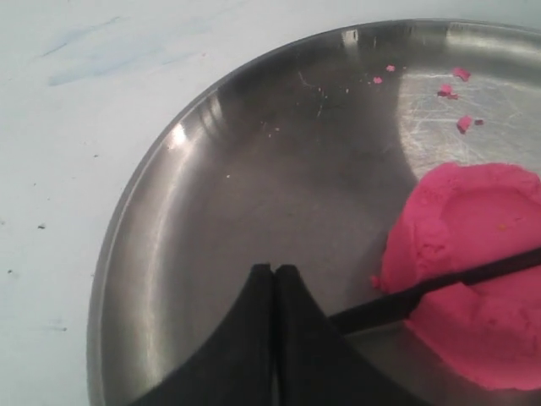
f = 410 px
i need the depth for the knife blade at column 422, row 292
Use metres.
~0.119 m

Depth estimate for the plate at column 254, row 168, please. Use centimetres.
~19.3 cm

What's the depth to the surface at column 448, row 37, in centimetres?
~21.8 cm

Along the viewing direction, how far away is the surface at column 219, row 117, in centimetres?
~20.1 cm

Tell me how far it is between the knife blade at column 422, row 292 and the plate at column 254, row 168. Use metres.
~0.097 m

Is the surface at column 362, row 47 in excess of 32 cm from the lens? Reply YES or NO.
NO

